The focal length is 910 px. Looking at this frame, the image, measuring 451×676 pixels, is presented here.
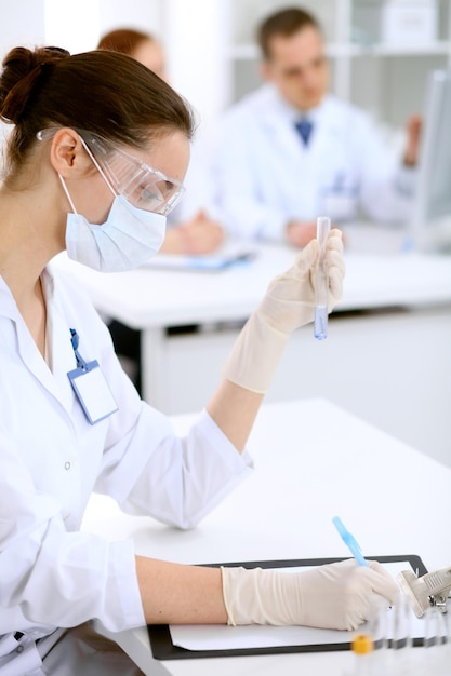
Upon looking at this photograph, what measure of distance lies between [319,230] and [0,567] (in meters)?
0.67

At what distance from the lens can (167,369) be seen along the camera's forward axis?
2.44 meters

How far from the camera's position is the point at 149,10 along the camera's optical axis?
4.57 m

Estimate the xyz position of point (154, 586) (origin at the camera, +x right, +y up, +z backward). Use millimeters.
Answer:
(-87, -302, -1107)

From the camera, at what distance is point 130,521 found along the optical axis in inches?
55.0

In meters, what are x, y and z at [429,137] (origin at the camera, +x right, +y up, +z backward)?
(0.63, 0.62, -2.80)

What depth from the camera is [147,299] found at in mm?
2420

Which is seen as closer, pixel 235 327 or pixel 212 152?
pixel 235 327

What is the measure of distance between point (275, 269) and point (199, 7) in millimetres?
2239

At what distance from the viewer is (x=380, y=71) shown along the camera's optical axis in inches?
193

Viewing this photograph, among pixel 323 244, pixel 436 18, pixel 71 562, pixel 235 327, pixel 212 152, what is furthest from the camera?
pixel 436 18

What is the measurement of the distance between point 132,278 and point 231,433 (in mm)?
1336

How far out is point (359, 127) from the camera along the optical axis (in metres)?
4.16

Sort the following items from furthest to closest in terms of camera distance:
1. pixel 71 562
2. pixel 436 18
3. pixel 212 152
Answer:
1. pixel 436 18
2. pixel 212 152
3. pixel 71 562

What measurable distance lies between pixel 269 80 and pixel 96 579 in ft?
11.1

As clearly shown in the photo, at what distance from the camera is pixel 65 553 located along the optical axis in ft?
3.56

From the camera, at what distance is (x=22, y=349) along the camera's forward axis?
1.18 m

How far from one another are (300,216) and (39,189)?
2.98 meters

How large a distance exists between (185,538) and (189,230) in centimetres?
175

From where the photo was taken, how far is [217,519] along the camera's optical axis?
4.55 ft

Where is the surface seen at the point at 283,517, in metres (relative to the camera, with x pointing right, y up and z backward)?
(0.09, -0.27, -1.36)

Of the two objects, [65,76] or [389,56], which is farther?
[389,56]

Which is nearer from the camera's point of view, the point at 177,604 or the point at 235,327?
the point at 177,604
